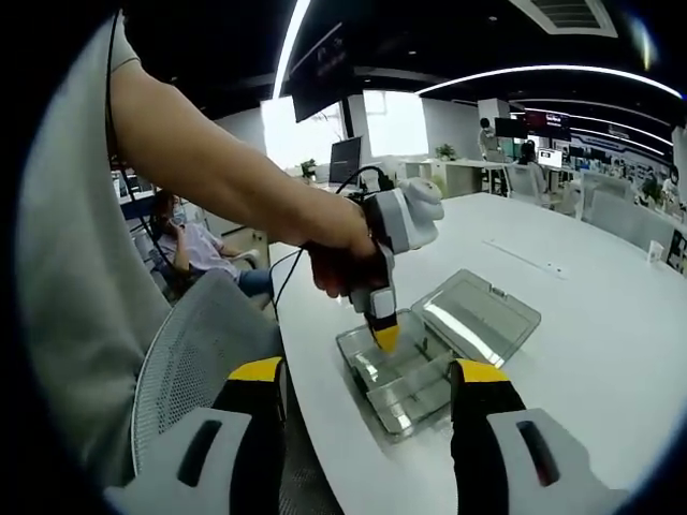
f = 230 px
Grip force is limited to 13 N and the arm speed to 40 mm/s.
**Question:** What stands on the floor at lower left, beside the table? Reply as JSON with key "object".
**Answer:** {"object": "grey mesh chair"}

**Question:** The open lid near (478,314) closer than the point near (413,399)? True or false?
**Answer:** false

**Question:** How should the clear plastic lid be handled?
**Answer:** Gently, without straining the hinge

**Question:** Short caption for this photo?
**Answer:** Hand-held gripper over a clear compartment box

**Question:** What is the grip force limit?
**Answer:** The grip force limit is 13 N.

